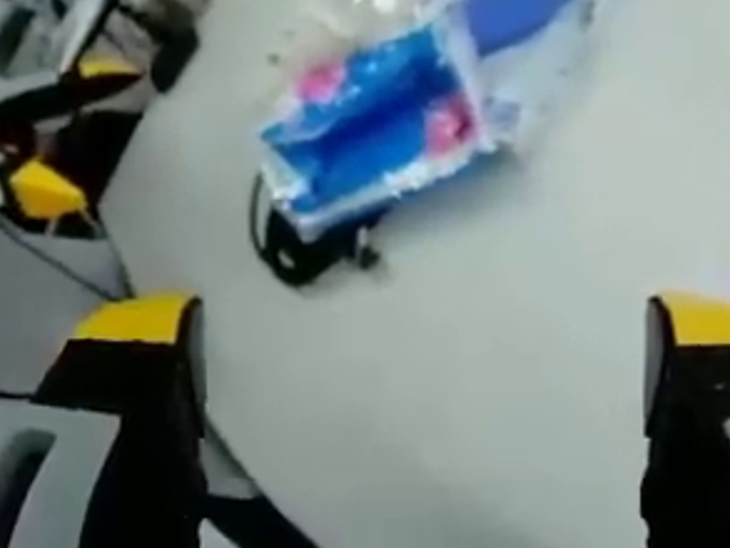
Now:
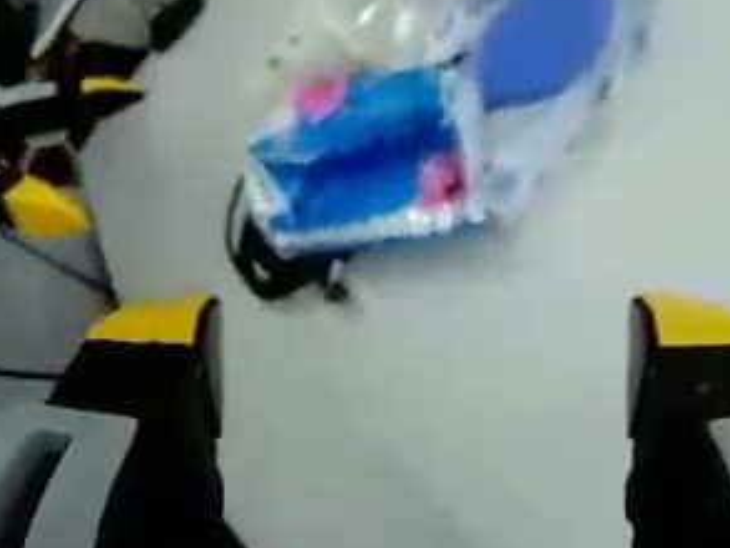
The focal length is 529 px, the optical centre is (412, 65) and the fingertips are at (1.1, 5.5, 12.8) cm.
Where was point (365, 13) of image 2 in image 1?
out of view
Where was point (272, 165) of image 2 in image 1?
[285, 148]
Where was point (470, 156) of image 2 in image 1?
[472, 93]
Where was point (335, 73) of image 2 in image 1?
[332, 58]
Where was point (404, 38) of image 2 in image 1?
[393, 10]
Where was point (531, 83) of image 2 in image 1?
[519, 23]
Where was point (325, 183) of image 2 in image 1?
[338, 153]
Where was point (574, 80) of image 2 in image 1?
[558, 12]
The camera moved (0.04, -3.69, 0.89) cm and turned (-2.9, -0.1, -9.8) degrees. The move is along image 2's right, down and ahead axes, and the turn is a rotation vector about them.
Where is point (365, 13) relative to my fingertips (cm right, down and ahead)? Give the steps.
Same point in image 1: out of view, so can't triangulate
Estimated depth ≈ 34.6 cm
Right of the camera = (x - centre x) * depth / focal length = (365 - 412) * 34.6 / 529 = -3.1 cm
Down from the camera = (y - centre y) * depth / focal length = (13 - 65) * 34.6 / 529 = -3.4 cm
Offset = (right, down, depth) - fingertips = (-3.1, -3.4, 34.6) - (1.1, 5.5, 12.8) = (-4.2, -8.9, 21.8) cm
Is that point where the fingertips would close? no
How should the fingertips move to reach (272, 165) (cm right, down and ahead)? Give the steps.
Same point in image 1: (285, 148)
Lens distortion: small
Corrected for the turn = (285, 148) rotated by (2.9, 0.1, 9.8) degrees = (277, 98)
Disparity in y = 98 - 165 = -67 px
Pixels from centre = 98 - 65 = 33 px
Depth = (focal length * move down - pixels from centre * move ahead) / disparity = (529 * (-3.69) - 33 * 0.89) / (-67) = (-1952.01 - 29.37) / (-67) = -1981.38 / (-67) = 29.6 cm
Right of the camera ≈ -8.1 cm
Down from the camera ≈ 5.8 cm
Offset = (right, down, depth) - fingertips = (-8.1, 5.8, 29.6) - (1.1, 5.5, 12.8) = (-9.2, 0.3, 16.8) cm
Is that point where the fingertips would close? no
